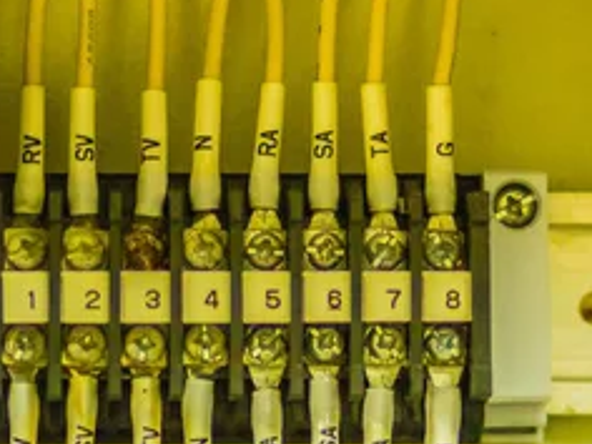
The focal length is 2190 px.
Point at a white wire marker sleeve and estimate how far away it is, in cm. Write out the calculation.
Pixel: (206, 146)
Opposite edges: (204, 209), (209, 79)
Apparent size = sqrt((209 - 204)^2 + (209 - 79)^2) = 130 px
Actual size: about 2.1 cm
Distance from the camera = focal length * actual size / apparent size = 2190 * 2.1 / 130 = 35.4 cm
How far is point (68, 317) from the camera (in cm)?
34.7
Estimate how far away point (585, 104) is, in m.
0.37
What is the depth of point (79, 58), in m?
0.35
